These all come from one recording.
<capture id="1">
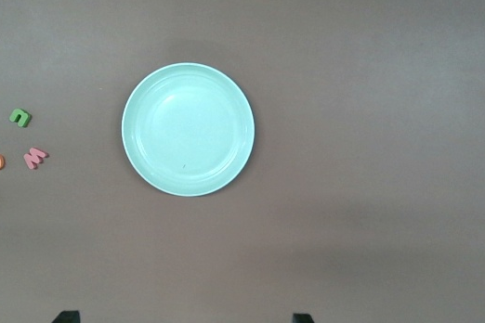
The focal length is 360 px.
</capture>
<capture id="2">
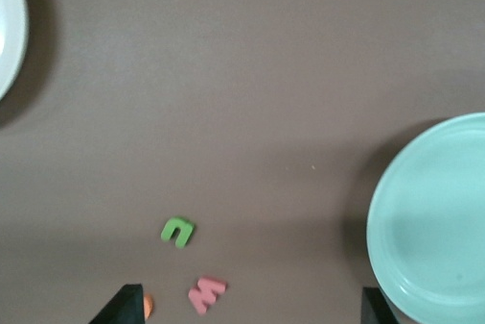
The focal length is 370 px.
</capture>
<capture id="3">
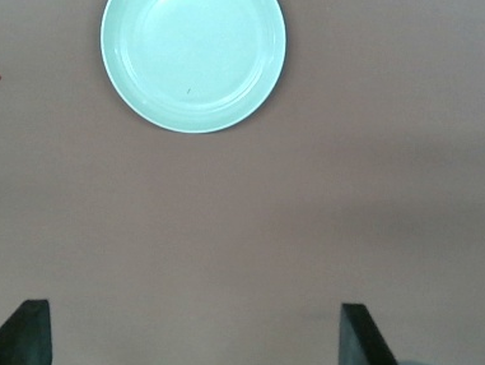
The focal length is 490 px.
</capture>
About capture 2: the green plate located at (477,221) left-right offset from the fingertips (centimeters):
19.2 to the right
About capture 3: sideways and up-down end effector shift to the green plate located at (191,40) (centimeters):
3.1 to the left and 11.9 up
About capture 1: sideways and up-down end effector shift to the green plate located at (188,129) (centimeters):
2.4 to the left and 10.8 up
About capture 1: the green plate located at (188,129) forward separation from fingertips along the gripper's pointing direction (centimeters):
41.1
